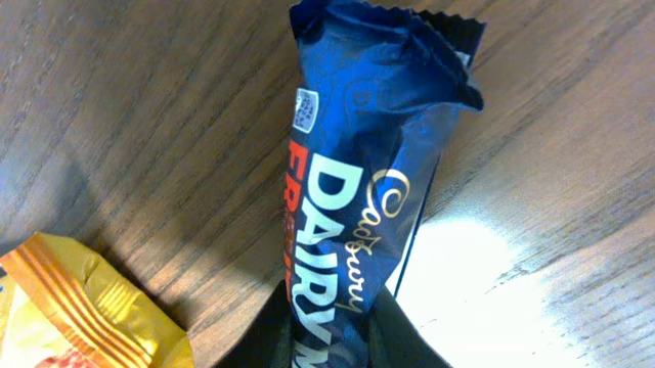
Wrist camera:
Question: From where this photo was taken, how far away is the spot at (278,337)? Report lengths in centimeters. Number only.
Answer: 6.5

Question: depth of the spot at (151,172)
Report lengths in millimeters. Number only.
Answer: 88

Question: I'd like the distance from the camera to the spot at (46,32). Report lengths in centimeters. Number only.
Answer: 7.6

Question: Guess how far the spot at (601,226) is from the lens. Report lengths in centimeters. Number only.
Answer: 8.4

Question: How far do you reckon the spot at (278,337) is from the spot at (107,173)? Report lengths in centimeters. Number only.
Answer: 6.5

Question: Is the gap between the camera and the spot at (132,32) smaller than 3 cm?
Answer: nope

